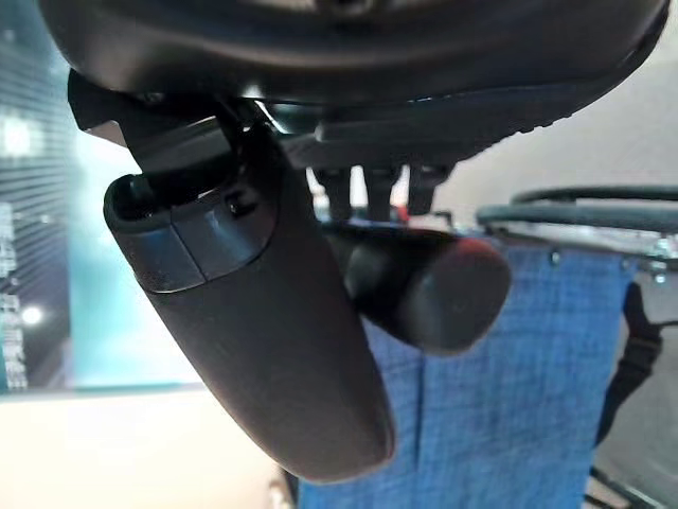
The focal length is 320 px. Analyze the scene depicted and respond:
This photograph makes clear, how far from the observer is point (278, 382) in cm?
7.2

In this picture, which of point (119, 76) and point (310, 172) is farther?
point (310, 172)

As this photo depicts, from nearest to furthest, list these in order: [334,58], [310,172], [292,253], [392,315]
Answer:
[334,58] → [292,253] → [392,315] → [310,172]

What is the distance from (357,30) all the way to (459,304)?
67 millimetres

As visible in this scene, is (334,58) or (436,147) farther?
(436,147)

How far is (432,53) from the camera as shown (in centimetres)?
4.5

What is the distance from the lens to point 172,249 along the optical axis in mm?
57

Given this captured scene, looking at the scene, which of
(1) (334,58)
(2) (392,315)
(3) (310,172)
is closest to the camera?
(1) (334,58)

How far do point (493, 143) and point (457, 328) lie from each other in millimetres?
47

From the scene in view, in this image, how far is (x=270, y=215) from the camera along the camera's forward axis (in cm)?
6.1

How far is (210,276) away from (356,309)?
42mm

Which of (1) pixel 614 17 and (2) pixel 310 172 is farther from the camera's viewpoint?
(2) pixel 310 172

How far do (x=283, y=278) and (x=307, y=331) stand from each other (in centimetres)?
1.4

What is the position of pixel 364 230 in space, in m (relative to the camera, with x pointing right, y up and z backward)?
(0.009, 0.012, -0.107)

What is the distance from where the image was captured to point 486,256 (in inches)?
3.33

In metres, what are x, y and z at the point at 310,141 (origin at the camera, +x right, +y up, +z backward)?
(-0.006, 0.027, -0.071)

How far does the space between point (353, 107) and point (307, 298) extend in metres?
0.038

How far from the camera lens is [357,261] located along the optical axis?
10.1cm

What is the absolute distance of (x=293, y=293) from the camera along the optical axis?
6.6 cm

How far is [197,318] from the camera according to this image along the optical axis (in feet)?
0.212

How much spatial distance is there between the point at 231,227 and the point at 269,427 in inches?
1.94

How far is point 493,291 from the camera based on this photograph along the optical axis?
8.9cm

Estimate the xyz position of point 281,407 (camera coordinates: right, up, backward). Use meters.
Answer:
(-0.013, -0.033, -0.074)
